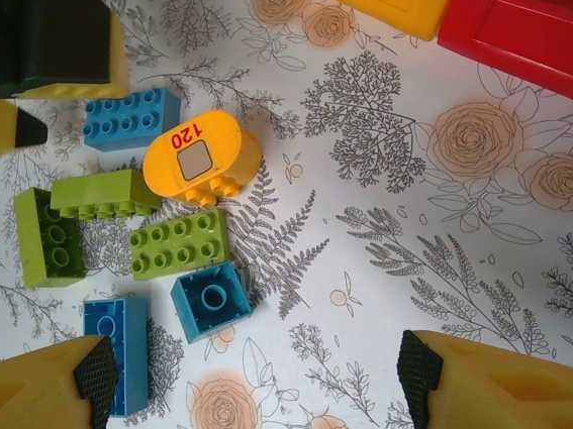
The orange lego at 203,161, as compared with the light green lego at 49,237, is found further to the right in the image.
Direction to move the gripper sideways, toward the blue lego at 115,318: left.
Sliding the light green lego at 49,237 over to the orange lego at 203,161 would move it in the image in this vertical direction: up.
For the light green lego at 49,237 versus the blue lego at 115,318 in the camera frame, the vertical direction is up.
